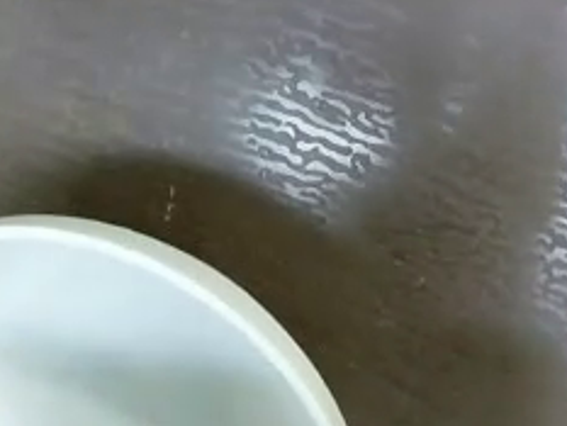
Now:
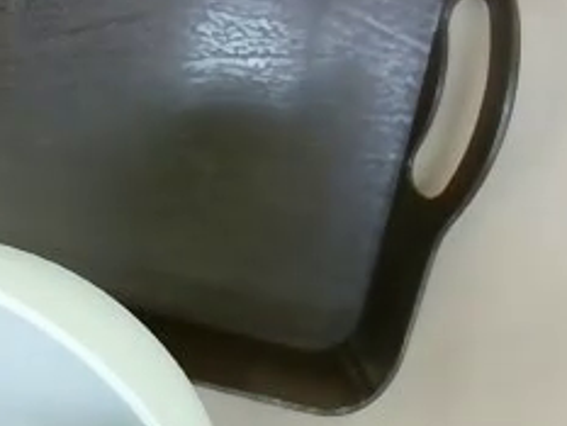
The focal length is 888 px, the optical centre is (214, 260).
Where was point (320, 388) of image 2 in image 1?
out of view
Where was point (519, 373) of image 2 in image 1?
out of view
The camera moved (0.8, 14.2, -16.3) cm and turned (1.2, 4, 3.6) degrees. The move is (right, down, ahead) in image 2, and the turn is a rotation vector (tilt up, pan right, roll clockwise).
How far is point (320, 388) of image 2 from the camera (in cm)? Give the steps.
Match in image 1: out of view, so can't triangulate
Depth ≈ 38.0 cm
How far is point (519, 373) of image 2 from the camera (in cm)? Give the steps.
Match in image 1: out of view, so can't triangulate
Depth ≈ 38.6 cm
